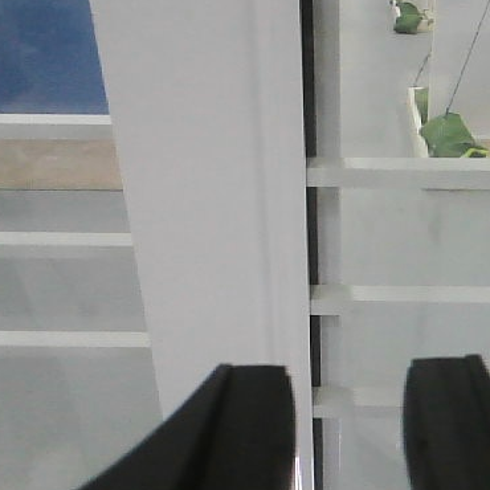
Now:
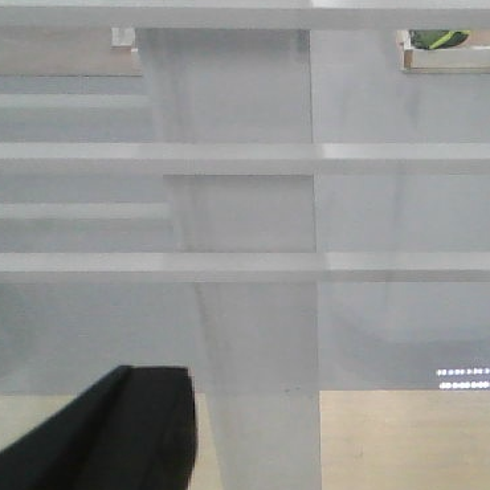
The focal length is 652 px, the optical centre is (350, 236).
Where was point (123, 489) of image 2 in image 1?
on the gripper
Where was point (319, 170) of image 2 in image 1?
[345, 310]
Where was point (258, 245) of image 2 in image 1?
hidden
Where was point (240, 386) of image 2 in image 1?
out of view
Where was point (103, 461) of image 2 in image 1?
on the gripper
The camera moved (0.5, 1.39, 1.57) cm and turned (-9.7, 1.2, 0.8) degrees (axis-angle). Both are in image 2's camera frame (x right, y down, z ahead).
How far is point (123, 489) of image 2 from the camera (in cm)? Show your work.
In image 1: it moves with the camera, so can't triangulate
Depth ≈ 8.8 cm
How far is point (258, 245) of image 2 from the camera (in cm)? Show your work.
In image 1: hidden, so can't triangulate
Depth ≈ 37.3 cm
